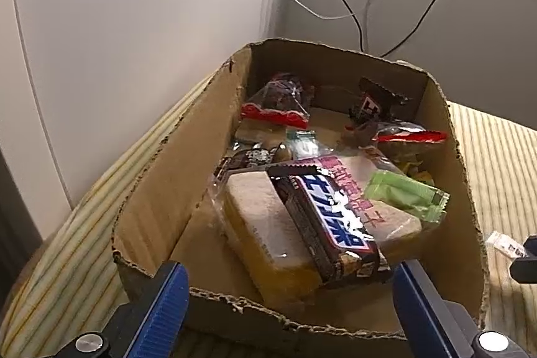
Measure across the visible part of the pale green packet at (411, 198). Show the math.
True size ≈ 4.7 cm
Endpoints: (369, 181), (446, 213)
Size in the image = √((446 - 369)² + (213 - 181)²) = 83 px
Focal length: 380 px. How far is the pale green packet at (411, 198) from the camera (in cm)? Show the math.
Depth = focal length · true size / size in the image = 380 · 4.7 / 83 = 21.5 cm
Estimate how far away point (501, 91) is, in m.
0.705
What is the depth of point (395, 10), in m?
0.674
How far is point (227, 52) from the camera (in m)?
0.507
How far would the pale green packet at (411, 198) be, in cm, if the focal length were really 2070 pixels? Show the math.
Depth = focal length · true size / size in the image = 2070 · 4.7 / 83 = 117.2 cm
